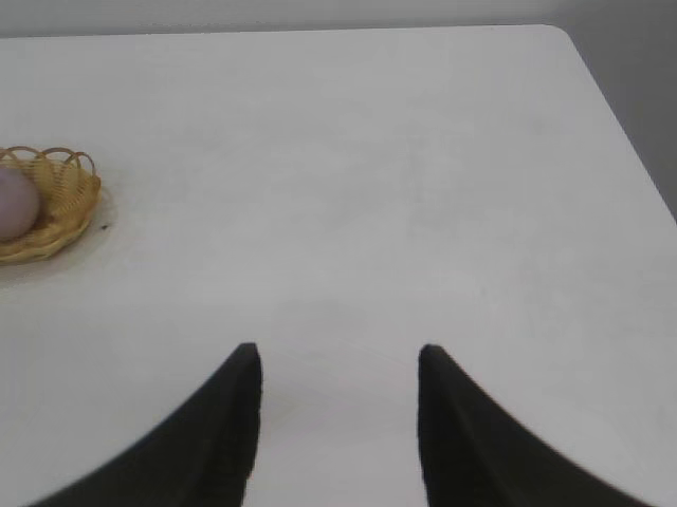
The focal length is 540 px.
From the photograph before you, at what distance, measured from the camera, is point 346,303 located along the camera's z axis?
0.402 meters

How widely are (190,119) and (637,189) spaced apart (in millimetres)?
424

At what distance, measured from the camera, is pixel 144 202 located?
1.554ft

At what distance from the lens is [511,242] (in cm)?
44.0

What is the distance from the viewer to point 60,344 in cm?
38.4

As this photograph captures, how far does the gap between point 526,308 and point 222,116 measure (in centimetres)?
34.7

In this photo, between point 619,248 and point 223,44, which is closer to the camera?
point 619,248

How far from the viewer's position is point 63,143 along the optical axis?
0.528m

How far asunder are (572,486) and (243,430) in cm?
5.8

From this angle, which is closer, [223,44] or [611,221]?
[611,221]

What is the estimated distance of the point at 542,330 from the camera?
38.7 cm

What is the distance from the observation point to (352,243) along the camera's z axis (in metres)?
0.440

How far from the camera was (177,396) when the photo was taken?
1.173 feet

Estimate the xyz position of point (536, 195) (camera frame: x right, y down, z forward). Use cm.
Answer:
(17.0, -4.0, 47.5)

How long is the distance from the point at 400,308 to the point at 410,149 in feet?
0.595

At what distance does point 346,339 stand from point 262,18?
0.458 metres

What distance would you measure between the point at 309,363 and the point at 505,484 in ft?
1.008

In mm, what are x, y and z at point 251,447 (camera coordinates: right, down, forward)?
(-18, 42, 111)

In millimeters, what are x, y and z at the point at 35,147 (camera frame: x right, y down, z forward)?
(-293, -91, 524)

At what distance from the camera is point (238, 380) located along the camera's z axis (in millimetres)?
101

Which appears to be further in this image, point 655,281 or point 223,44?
point 223,44
